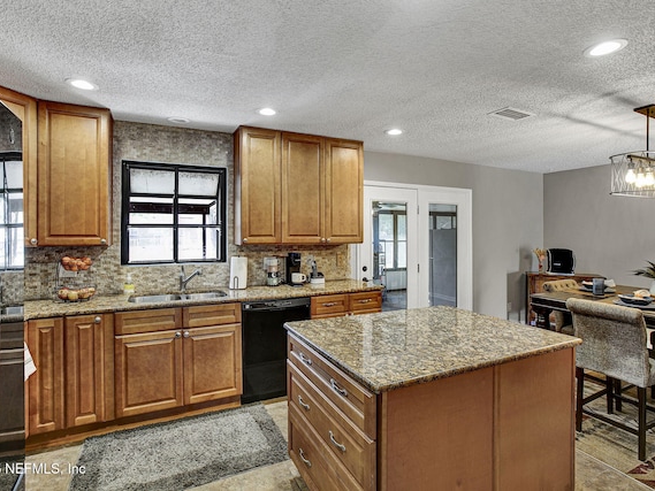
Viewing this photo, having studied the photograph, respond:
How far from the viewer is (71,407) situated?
2.59 meters

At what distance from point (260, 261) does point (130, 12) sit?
2471 millimetres

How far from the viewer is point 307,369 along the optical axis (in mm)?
1873

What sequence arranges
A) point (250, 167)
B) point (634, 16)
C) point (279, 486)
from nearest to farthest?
point (634, 16) → point (279, 486) → point (250, 167)

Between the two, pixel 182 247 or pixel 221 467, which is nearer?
pixel 221 467

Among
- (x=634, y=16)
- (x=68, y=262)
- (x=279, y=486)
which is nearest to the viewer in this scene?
(x=634, y=16)

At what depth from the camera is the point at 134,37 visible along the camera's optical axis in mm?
1888

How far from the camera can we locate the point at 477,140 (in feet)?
12.9

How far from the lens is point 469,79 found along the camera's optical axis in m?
2.42

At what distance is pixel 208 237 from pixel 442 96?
2.48 metres

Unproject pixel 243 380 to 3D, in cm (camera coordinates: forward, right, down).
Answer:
(313, -71, 114)

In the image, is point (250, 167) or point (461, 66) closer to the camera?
point (461, 66)

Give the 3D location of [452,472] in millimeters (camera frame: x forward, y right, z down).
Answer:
(1481, 504, 910)

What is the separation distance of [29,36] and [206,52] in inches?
34.0

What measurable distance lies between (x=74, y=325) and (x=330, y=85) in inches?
96.2

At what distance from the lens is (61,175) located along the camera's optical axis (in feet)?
9.14

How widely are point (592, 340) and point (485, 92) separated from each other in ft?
6.25

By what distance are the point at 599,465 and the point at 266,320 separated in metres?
2.49

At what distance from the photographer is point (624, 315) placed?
2.32m

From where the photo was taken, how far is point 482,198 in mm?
5304

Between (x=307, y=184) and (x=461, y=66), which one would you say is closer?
(x=461, y=66)

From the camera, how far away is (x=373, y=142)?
13.1 ft

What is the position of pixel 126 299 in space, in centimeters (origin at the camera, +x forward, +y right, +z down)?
(302, -165, 44)
